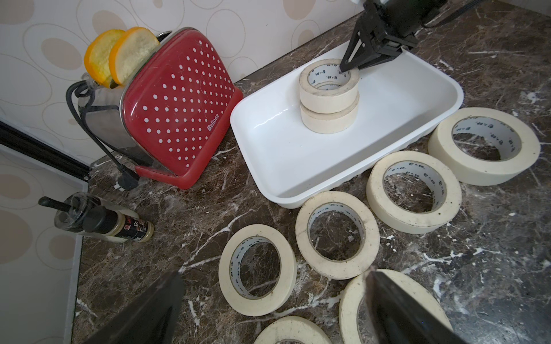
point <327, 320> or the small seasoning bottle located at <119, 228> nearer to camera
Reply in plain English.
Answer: Between point <327, 320> and the small seasoning bottle located at <119, 228>, the one more in the foreground is point <327, 320>.
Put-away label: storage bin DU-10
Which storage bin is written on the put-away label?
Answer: The label says storage bin DU-10.
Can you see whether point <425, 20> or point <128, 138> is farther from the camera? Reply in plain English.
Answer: Depth comparison of point <425, 20> and point <128, 138>: the farther is point <128, 138>.
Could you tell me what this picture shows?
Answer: A dark gripper reaches toward rolls of tape stacked in a white tray on a dark marbled counter, with more tape rolls around it, a red polka-dot toaster holding orange slices, and a small seasoning bottle lying nearby.
